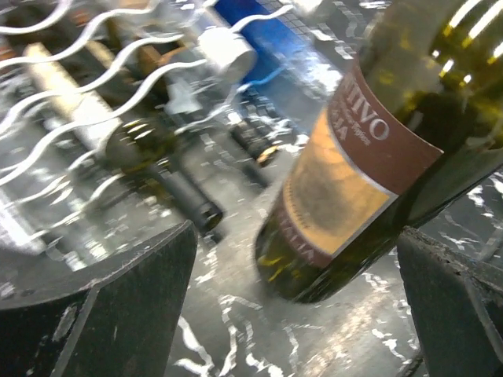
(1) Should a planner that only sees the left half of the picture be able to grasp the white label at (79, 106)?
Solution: yes
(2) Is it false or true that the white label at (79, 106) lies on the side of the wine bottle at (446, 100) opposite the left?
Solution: false
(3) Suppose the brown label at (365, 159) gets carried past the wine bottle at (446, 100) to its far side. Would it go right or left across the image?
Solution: right
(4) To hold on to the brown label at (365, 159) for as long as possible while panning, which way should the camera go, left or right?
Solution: right
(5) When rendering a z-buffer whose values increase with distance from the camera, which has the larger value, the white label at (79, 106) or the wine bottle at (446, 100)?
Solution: the white label
